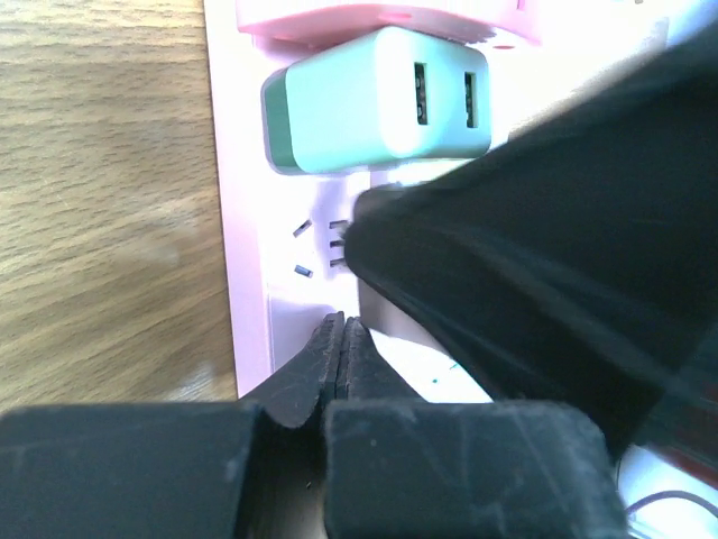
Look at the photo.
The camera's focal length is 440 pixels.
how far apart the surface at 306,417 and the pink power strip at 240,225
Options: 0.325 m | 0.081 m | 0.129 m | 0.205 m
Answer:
0.081 m
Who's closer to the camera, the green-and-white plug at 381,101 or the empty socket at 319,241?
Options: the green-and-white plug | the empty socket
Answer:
the green-and-white plug
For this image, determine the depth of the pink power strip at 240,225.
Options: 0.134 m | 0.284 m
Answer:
0.134 m
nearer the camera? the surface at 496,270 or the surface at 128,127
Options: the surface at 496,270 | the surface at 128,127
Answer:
the surface at 496,270
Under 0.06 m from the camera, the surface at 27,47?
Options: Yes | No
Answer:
No
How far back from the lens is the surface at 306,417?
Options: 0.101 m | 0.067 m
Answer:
0.067 m
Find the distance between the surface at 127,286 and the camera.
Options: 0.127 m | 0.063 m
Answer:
0.127 m
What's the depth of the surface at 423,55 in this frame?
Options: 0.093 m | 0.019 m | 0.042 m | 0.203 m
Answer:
0.093 m
